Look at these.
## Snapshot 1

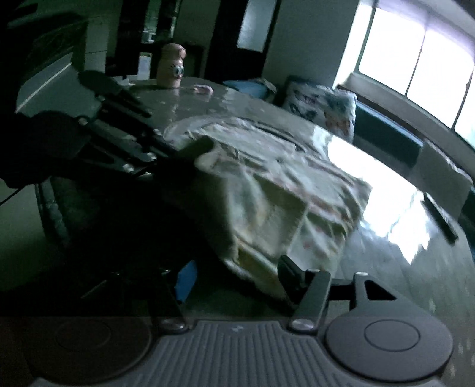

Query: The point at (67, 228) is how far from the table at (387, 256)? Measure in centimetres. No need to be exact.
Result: 39 centimetres
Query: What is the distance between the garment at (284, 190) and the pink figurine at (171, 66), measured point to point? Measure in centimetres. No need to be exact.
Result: 59 centimetres
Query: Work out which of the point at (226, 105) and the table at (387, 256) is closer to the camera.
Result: the table at (387, 256)
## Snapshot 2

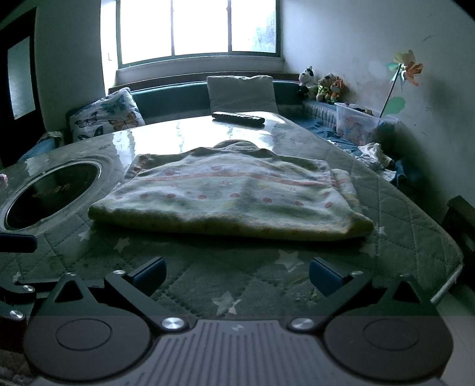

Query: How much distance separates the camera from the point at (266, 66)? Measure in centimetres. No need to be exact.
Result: 240 centimetres
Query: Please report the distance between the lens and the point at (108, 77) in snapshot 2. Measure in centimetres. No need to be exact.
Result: 169 centimetres
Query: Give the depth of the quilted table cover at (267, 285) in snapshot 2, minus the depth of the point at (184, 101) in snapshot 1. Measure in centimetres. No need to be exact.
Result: -37 centimetres
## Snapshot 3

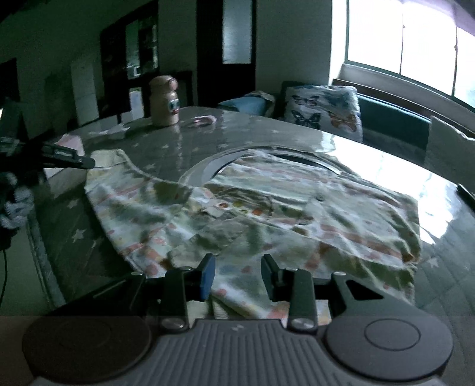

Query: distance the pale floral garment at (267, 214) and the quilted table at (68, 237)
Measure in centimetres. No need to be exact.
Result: 27 centimetres
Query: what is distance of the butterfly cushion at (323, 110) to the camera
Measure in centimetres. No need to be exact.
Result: 147 centimetres
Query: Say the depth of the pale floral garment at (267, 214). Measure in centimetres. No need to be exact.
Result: 28 centimetres
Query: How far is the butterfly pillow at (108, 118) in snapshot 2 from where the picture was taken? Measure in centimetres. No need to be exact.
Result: 143 centimetres
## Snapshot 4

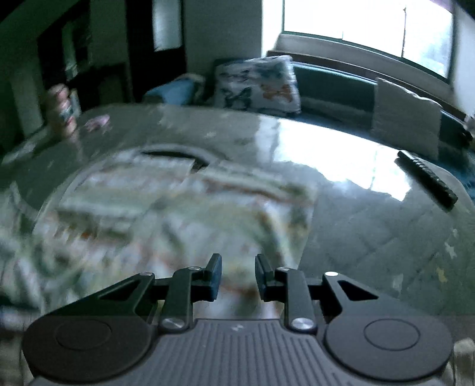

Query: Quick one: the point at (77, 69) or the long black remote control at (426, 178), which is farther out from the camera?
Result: the point at (77, 69)
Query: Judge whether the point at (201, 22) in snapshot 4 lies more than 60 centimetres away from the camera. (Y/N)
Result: Y
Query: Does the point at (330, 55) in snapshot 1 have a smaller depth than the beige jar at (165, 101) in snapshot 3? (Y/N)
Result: N
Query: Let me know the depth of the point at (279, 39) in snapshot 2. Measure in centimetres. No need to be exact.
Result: 228 centimetres
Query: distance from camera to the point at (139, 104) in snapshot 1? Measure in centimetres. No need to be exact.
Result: 18 centimetres
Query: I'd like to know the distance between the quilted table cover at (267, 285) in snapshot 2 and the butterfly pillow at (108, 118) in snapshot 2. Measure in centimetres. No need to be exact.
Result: 181 centimetres
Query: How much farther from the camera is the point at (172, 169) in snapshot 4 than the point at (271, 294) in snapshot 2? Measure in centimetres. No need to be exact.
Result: 15 centimetres
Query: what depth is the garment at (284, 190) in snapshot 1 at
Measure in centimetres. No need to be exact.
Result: 26 centimetres
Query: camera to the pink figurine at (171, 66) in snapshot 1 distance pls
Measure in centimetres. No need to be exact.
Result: 57 centimetres
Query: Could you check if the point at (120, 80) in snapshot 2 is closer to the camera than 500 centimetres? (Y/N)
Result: Y
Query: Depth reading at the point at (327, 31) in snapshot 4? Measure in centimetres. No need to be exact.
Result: 171 centimetres
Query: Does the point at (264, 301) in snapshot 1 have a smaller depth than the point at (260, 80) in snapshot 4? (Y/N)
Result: Y
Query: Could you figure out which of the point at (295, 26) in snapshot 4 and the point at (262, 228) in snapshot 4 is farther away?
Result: the point at (295, 26) in snapshot 4
